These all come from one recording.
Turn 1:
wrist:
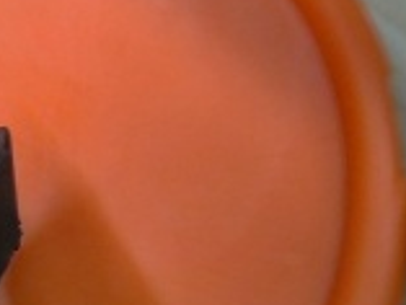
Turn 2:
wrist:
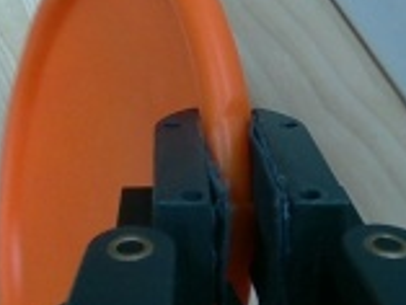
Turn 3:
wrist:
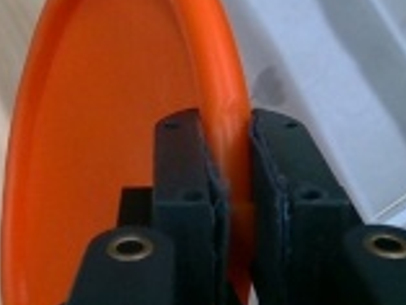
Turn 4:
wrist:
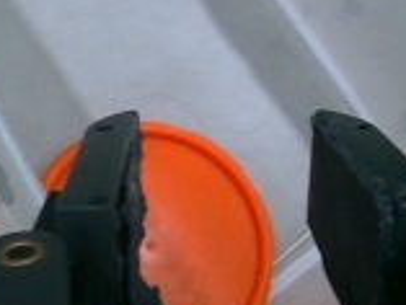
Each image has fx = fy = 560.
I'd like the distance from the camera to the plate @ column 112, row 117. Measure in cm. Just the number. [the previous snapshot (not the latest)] 20.5
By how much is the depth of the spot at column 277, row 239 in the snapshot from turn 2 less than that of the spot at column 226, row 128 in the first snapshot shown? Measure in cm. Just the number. 3.2
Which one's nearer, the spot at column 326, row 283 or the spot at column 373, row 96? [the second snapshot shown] spot at column 326, row 283
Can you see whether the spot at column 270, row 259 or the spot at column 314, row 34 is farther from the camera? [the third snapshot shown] spot at column 314, row 34
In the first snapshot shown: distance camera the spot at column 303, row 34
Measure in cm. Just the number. 10.6
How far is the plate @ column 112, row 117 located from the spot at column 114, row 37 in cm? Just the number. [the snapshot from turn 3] 2.9
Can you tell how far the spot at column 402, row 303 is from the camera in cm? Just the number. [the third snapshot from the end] 6.2
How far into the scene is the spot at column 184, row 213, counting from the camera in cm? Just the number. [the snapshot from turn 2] 7.9
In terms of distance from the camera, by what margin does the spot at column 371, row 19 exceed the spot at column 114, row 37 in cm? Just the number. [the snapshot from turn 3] 33.0
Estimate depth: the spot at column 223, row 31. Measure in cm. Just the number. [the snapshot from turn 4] 41.2
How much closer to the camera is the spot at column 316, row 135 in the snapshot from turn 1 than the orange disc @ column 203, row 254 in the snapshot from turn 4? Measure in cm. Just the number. 23.5
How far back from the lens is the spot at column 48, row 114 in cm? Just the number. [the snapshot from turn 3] 24.2
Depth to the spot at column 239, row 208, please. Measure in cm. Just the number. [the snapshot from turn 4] 35.6
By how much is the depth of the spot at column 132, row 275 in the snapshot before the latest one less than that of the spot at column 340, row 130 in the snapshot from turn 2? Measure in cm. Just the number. 17.8
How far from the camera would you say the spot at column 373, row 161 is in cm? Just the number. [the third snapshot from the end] 24.3
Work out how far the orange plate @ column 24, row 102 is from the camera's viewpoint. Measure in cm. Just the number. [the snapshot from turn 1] 11.6
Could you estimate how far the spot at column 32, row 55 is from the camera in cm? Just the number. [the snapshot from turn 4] 36.1
